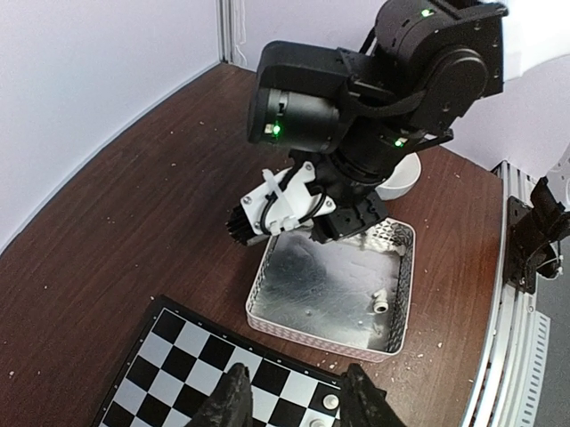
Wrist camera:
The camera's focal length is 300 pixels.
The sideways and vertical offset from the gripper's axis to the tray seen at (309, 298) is 0.6 in to the right and 5.6 in down.
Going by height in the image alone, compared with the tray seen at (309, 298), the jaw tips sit lower.
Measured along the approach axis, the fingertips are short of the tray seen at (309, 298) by 8.7 in.
